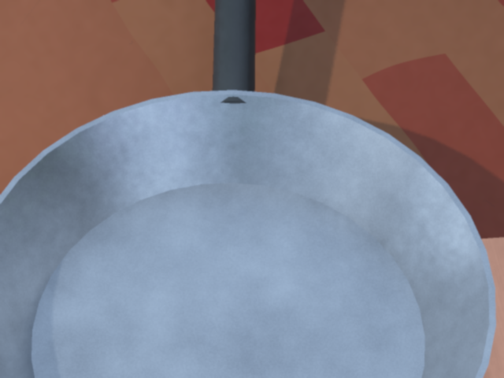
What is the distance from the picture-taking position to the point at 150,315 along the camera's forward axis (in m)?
0.65

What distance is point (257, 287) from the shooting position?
65.8 centimetres

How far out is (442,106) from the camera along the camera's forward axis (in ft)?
2.44

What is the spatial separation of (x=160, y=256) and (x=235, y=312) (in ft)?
0.16

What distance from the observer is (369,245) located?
2.217 feet

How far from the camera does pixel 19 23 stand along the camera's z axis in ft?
2.56

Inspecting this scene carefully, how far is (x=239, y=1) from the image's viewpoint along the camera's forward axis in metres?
0.71

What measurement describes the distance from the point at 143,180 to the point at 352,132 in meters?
0.11

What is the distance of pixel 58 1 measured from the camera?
79.4 cm

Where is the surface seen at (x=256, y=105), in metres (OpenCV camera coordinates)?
(0.002, -0.042, 0.685)

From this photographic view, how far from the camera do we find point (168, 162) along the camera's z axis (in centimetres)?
69.1

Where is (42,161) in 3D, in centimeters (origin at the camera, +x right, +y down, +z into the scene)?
(-10.2, -1.3, 65.5)

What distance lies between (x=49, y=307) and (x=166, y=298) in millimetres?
56

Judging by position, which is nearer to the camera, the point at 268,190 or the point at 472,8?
the point at 268,190

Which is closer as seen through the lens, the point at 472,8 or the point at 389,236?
the point at 389,236

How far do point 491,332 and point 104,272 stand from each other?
7.53 inches

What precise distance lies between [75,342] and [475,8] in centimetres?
32.2

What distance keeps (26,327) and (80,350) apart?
2.8 centimetres

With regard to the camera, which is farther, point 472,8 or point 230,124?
point 472,8

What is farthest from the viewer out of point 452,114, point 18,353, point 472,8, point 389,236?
point 472,8

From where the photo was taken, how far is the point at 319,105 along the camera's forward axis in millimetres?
680

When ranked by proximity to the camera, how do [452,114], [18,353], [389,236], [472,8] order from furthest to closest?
[472,8] → [452,114] → [389,236] → [18,353]

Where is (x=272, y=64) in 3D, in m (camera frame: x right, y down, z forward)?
(0.012, -0.070, 0.764)
